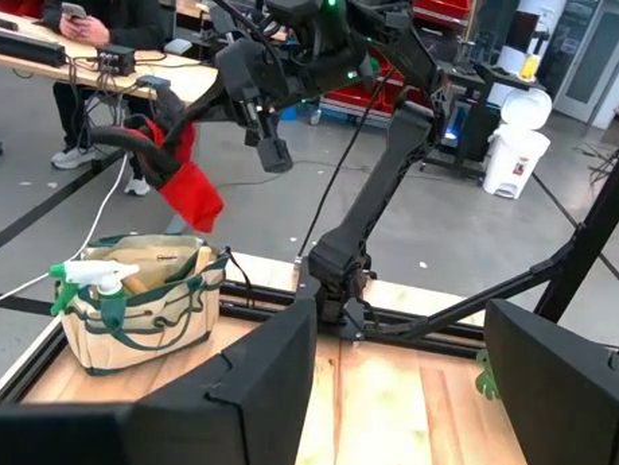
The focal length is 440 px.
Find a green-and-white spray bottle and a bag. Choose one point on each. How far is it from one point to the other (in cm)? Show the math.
Green-and-white spray bottle: at (89, 271), depth ≈ 51.2 cm
Bag: at (125, 330), depth ≈ 52.8 cm
Difference across the image ≈ 8.1 cm
Depth difference = 52.8 - 51.2 = 1.6 cm
Straight-line distance = √(difference across the image² + depth difference²) = √(8.1² + 1.6²) = 8.3 cm
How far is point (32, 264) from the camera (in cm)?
188.2
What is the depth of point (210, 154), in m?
3.29
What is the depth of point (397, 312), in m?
0.82
